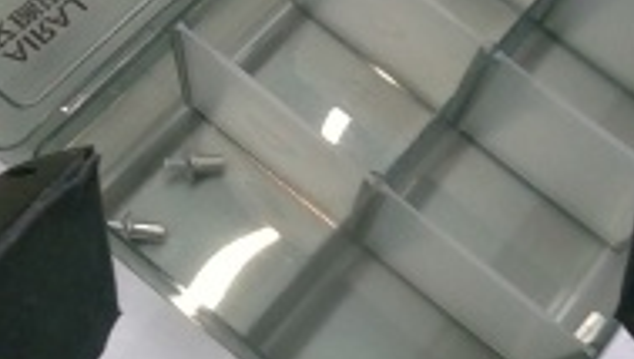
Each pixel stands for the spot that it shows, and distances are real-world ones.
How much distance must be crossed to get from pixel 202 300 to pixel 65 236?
0.11 meters

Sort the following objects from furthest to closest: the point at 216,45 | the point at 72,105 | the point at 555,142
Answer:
the point at 216,45, the point at 555,142, the point at 72,105

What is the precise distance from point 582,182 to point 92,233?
0.15 meters

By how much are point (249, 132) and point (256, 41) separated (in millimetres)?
39

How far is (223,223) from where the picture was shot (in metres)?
0.21

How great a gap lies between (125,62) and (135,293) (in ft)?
0.20

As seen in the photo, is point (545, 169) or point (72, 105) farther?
point (545, 169)

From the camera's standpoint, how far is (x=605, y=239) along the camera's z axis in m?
0.22

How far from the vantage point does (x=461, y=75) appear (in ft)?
0.67

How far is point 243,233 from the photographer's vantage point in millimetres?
207

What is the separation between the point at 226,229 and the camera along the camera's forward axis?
20.7cm

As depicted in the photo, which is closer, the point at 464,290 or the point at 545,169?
the point at 464,290

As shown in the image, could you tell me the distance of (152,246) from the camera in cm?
20.3

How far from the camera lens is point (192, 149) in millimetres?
216

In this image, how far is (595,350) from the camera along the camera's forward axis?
16.4 centimetres

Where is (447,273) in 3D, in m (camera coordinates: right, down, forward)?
(0.033, 0.024, 0.182)

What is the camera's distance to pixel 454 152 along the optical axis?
0.22 metres

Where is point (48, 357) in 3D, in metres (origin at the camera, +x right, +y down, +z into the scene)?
(-0.031, 0.021, 0.084)

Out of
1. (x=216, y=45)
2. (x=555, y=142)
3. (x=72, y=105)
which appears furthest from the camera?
(x=216, y=45)

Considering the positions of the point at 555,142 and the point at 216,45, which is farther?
the point at 216,45

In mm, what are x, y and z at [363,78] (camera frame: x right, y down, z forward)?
(15, -30, 230)

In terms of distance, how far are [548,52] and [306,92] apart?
8.0cm

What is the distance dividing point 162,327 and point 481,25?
139mm
